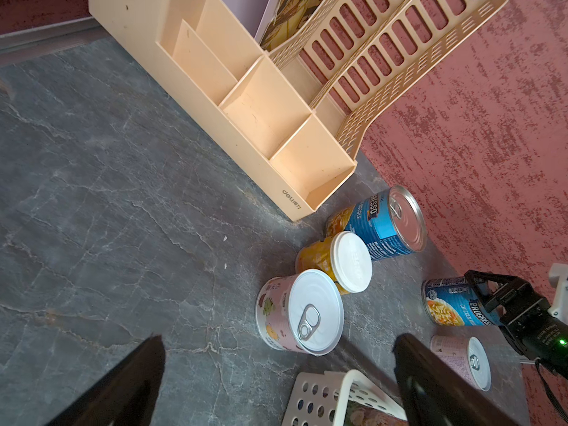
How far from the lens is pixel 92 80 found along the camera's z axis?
23.8cm

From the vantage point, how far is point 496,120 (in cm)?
43.0

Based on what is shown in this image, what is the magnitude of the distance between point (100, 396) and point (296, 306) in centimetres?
18.0

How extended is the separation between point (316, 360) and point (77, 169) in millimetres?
313

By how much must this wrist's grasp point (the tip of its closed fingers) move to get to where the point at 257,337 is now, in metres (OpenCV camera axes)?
(-0.027, 0.076, 0.162)

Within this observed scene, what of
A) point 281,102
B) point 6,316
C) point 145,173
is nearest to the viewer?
point 6,316

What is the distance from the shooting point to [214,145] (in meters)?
0.302

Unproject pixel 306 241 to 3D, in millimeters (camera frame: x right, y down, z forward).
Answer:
(32, 38, 347)

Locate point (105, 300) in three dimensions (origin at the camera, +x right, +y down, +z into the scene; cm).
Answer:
(-14.5, 6.7, 19.2)

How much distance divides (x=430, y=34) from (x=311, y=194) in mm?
317

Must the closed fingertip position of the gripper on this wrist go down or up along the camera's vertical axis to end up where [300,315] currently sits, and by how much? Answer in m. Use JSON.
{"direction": "down", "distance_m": 0.041}

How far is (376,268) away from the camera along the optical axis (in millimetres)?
430

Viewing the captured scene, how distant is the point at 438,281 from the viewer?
498 mm

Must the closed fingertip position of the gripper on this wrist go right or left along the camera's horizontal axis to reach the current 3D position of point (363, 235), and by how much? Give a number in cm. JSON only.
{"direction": "right", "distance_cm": 10.6}

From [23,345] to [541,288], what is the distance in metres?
0.924

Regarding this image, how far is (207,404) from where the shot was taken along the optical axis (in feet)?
0.694

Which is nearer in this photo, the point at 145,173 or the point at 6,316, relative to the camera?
the point at 6,316

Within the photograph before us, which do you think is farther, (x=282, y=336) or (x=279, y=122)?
(x=279, y=122)

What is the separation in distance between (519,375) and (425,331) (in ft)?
1.550

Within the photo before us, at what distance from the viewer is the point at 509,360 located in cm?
66.3

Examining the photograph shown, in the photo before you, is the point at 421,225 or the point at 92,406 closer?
the point at 92,406

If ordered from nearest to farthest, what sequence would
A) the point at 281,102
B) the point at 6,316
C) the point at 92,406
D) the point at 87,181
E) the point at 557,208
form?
the point at 92,406 < the point at 6,316 < the point at 87,181 < the point at 281,102 < the point at 557,208

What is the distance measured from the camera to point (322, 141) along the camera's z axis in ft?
0.993

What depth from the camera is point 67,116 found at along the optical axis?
0.705 ft

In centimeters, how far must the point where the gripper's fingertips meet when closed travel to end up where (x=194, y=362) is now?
16.3

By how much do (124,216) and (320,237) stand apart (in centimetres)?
25.2

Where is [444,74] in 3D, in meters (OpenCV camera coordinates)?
(0.278, -0.225, 0.420)
